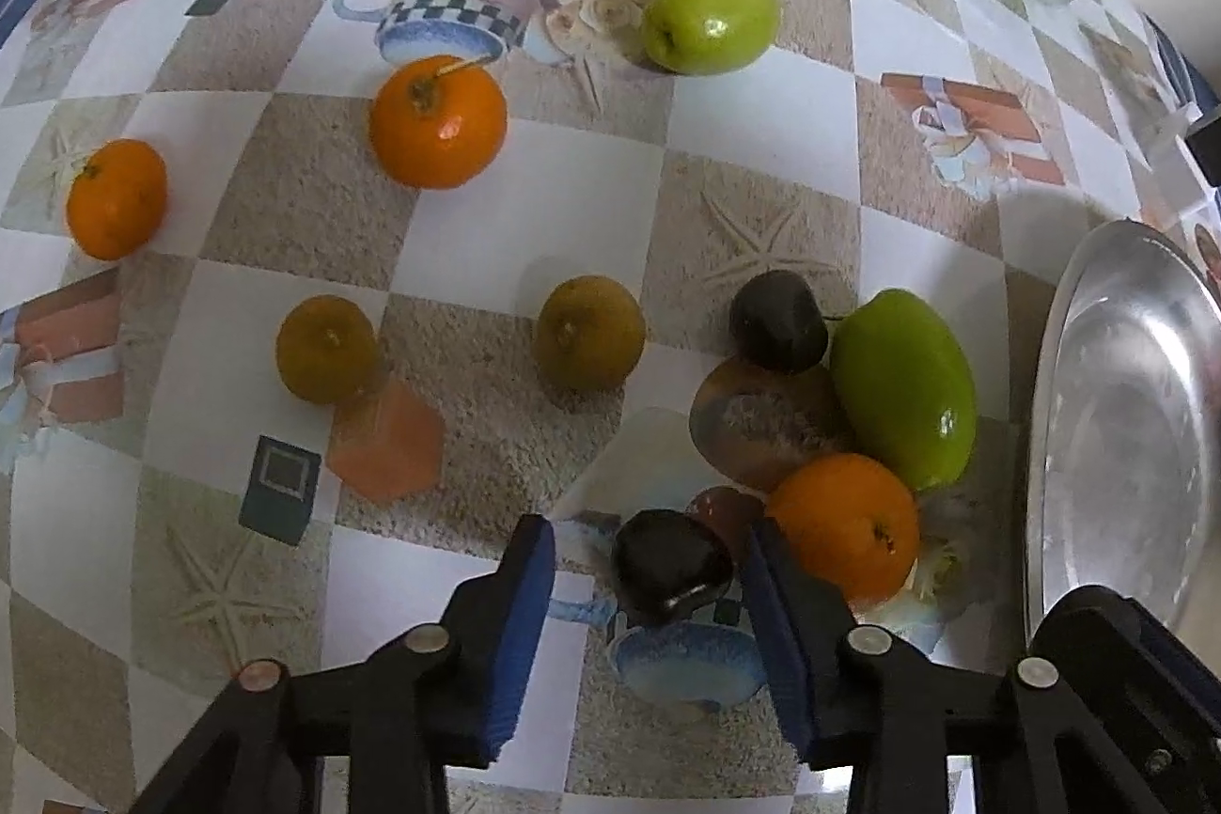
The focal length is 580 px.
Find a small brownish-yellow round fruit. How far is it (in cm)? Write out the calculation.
Position in the image: (592, 333)
Endpoints: (589, 275), (589, 390)
Apparent size = 390 − 275 = 115 px
Real size ≈ 2.6 cm
Depth = focal length × real size / apparent size = 580 × 2.6 / 115 = 13.1 cm
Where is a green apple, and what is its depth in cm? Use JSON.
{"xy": [712, 15], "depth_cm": 14.5}
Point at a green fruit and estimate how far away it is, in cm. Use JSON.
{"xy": [900, 371], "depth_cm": 13.3}
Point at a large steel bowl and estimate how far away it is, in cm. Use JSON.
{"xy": [1130, 329], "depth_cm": 19.4}
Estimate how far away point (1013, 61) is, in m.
0.218
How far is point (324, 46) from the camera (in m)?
0.151
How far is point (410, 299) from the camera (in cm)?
14.2
